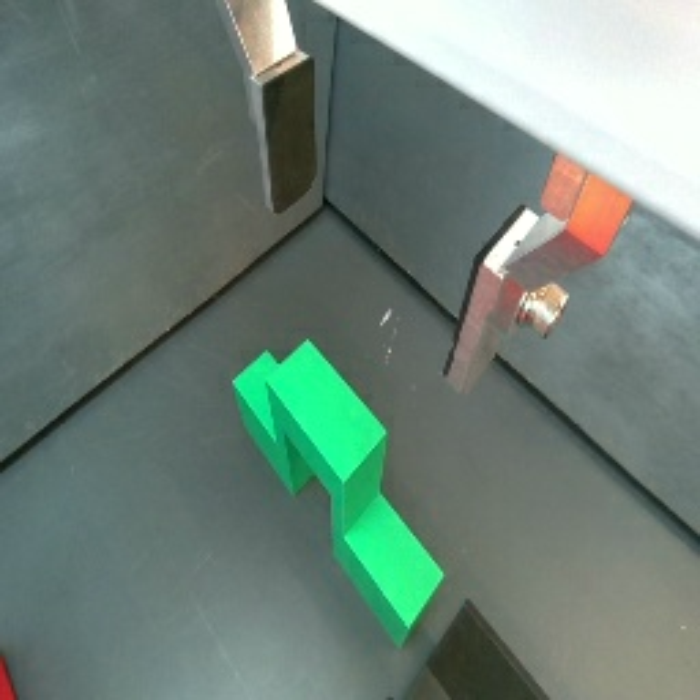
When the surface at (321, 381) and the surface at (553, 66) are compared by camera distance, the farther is the surface at (321, 381).
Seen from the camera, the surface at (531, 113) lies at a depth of 6.9 centimeters.
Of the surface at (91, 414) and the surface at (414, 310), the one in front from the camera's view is the surface at (91, 414).
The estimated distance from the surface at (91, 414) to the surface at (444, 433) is 27.3 centimeters.
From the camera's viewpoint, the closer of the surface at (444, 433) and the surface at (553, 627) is the surface at (553, 627).
